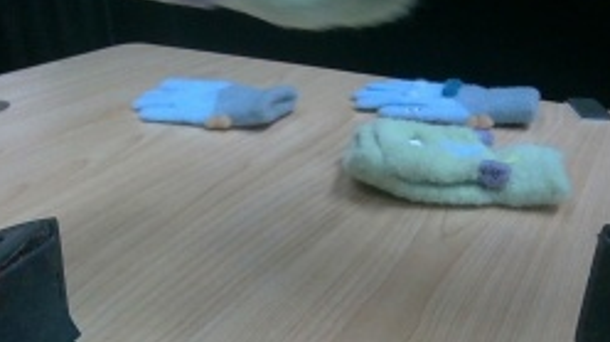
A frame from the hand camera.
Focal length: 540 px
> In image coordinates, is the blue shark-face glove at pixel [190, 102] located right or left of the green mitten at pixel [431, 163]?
left
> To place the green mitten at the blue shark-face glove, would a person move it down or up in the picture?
up
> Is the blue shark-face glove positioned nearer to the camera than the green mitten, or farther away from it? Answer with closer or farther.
farther
